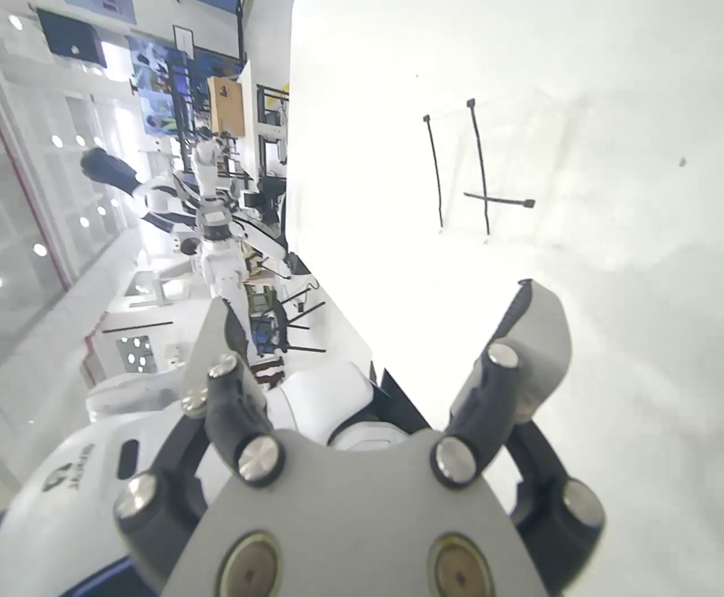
Compare the depth of pixel x=643, y=509 and pixel x=94, y=303. Which is farther?
=> pixel x=94, y=303
Compare the depth of pixel x=635, y=320 and pixel x=89, y=166. Which is farther?
=> pixel x=89, y=166
Compare the depth of pixel x=645, y=427 and pixel x=212, y=388. Which is farther?
=> pixel x=645, y=427
How far is the table at x=594, y=85 from pixel x=643, y=509 (meters)?
=> ~0.246 m
Checking: how far is pixel x=89, y=166 from pixel x=635, y=320 (meters)?
=> ~2.196 m
how far apart pixel x=621, y=310 and pixel x=645, y=427
Report lengths in meters.
=> ~0.065 m
How much distance separates the camera from the table at x=594, y=85 (meters)?
=> ~0.147 m
